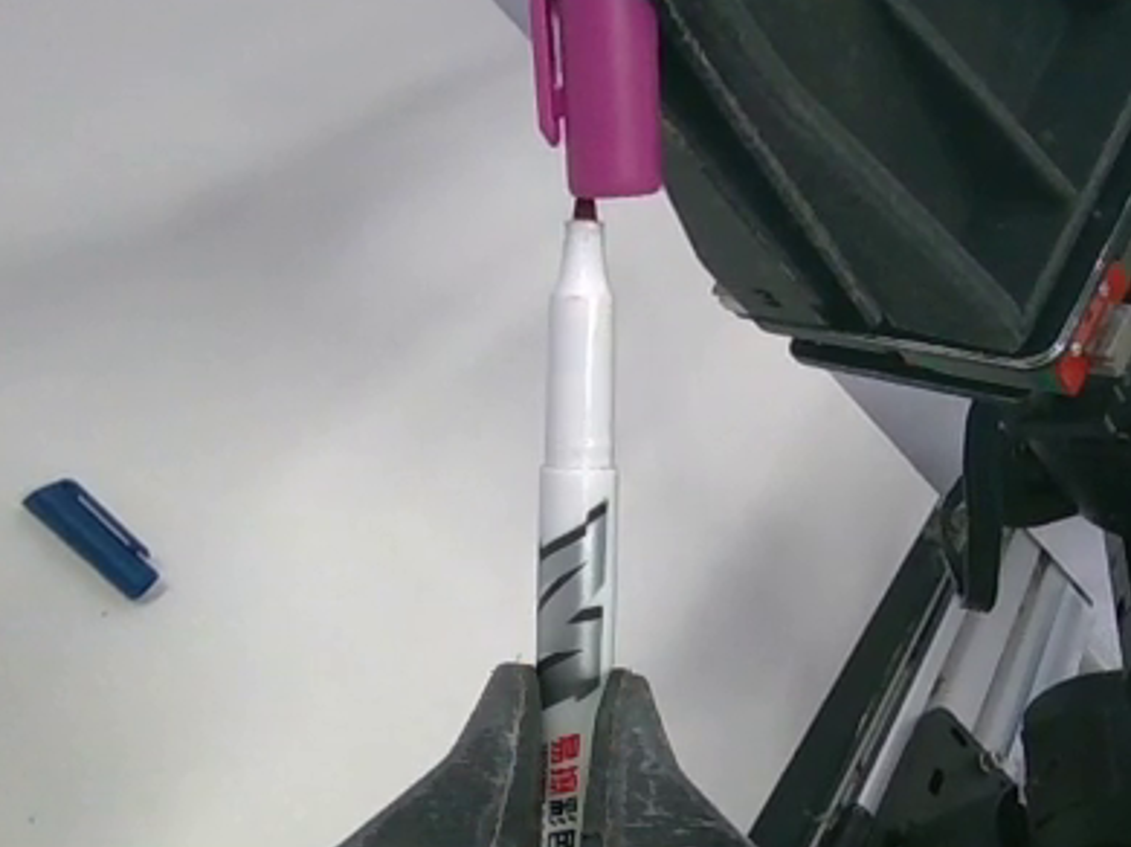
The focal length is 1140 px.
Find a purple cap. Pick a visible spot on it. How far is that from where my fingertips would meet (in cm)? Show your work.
Where the fingertips would meet: pixel (638, 711), depth ~ 14.9 cm
Purple cap: pixel (590, 10), depth ~ 12.4 cm
Forward = object depth - fingertip depth = 12.4 - 14.9 = -2.5 cm
Right of the fingertips ~ -0.6 cm
Down from the fingertips ~ -8.0 cm
Straight-line distance = sqrt(forward**2 + right**2 + down**2) = sqrt((-2.5)**2 + (-0.6)**2 + (-8.0)**2) = 8.4 cm
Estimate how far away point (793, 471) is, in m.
0.571
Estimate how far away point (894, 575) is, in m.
0.581
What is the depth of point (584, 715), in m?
0.131
